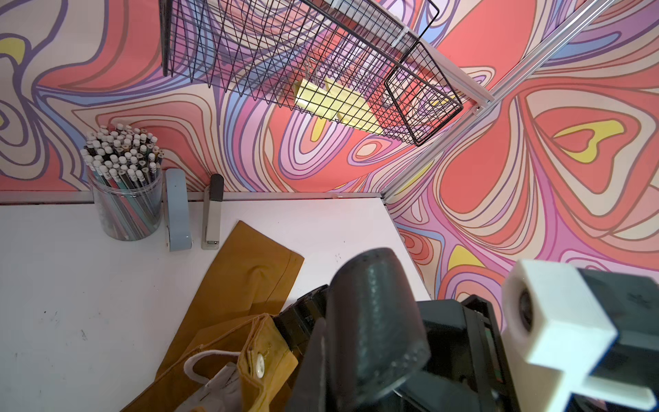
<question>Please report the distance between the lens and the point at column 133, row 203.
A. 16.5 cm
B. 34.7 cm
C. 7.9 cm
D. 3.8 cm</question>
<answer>B. 34.7 cm</answer>
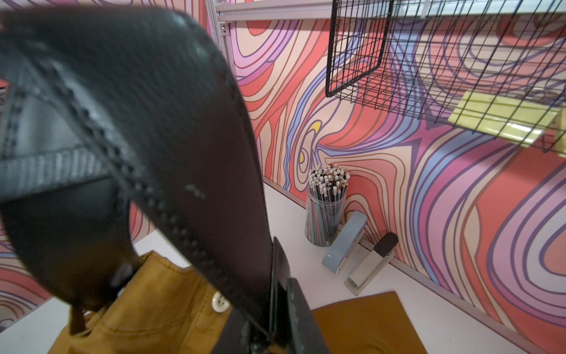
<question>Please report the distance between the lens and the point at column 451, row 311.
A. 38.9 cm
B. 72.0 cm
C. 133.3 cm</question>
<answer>A. 38.9 cm</answer>
